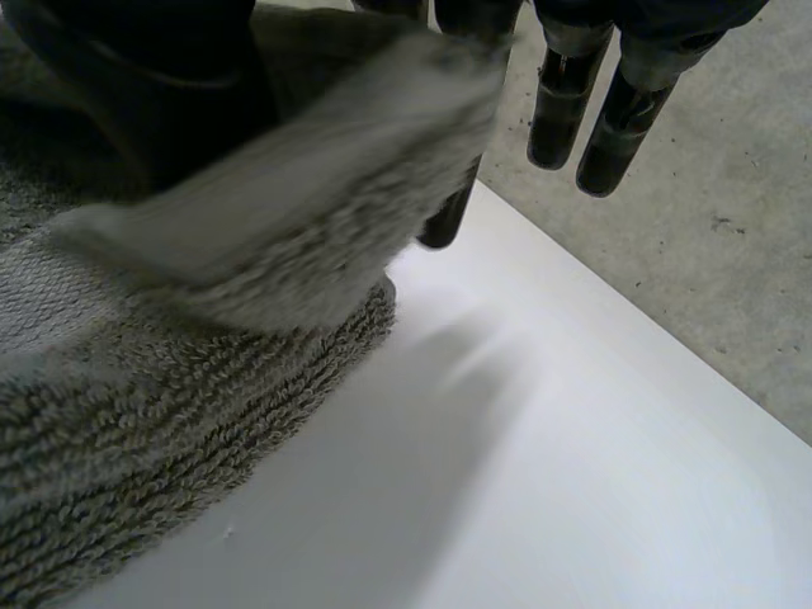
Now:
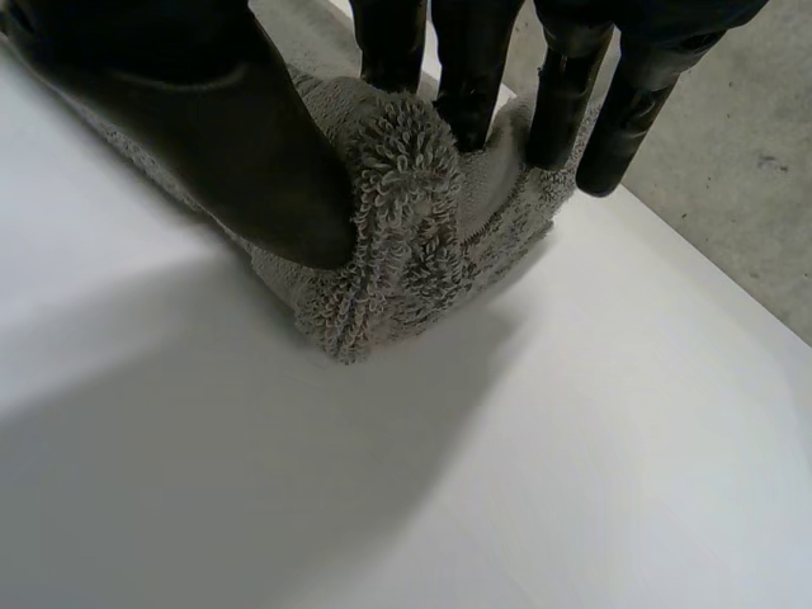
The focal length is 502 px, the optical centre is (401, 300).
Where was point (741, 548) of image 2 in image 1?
out of view
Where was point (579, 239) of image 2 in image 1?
[507, 319]
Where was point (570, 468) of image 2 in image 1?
out of view
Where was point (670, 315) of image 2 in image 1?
[621, 410]
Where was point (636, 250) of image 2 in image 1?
[579, 329]
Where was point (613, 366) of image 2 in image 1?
[541, 491]
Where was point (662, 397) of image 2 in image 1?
[608, 530]
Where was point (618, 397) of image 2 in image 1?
[546, 538]
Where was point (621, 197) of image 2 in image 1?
[564, 265]
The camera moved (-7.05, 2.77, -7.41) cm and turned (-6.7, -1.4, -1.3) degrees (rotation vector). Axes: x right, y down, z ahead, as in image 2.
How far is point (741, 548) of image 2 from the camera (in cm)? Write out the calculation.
Match in image 1: out of view, so can't triangulate
Depth by eye ≈ 31.5 cm
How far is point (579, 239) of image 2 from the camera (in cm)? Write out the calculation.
Match in image 1: (507, 319)
Lens distortion: small
Corrected for the turn = (507, 319) rotated by (6.7, 1.4, 1.3) degrees = (520, 263)
Disparity in x = 520 - 579 = -59 px
Pixels from centre = 520 - 401 = 119 px
Depth = (focal length · move right - pixels from centre · move ahead) / disparity = (502 · (-7.05) - 119 · (-7.41)) / (-59) = (-3539.1 - (-881.79)) / (-59) = -2657.31 / (-59) = 45.0 cm
